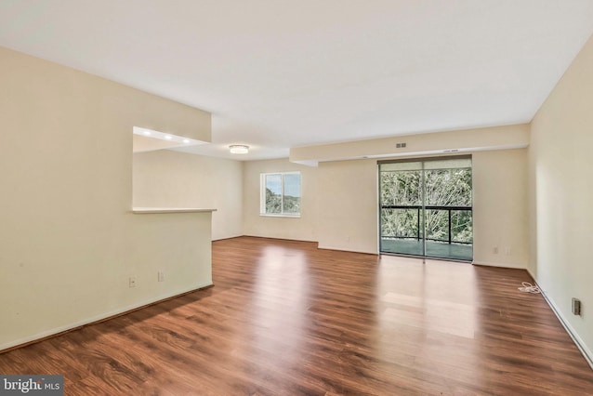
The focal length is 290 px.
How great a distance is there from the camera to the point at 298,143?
6.29 meters

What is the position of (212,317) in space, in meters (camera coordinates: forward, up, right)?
(2.95, -1.22, -0.86)

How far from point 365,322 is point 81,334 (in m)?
2.62

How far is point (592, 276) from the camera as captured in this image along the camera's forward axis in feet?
6.95

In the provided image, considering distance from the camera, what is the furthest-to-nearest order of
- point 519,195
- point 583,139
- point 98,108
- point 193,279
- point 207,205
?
point 207,205, point 519,195, point 193,279, point 98,108, point 583,139

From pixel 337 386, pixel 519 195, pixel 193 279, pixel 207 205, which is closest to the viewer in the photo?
pixel 337 386

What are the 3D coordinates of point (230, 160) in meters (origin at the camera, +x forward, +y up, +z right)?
(9.00, 1.18, -2.05)

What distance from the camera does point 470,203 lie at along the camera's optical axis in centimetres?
561

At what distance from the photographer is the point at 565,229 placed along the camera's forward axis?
275cm

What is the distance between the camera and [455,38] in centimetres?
213

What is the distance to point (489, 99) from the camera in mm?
3479

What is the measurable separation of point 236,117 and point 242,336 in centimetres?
300

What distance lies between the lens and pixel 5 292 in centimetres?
228

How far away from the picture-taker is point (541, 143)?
3.75 meters

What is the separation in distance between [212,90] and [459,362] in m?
3.40

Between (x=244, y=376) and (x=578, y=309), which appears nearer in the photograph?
(x=244, y=376)

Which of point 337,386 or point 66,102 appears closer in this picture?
point 337,386

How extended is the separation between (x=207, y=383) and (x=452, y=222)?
18.4ft

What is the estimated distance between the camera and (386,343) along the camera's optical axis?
2.42m

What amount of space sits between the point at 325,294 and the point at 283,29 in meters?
2.97

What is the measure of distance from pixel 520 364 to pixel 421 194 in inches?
167

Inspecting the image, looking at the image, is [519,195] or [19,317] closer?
[19,317]

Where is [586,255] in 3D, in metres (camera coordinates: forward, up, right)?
(2.25, -0.45, 2.26)
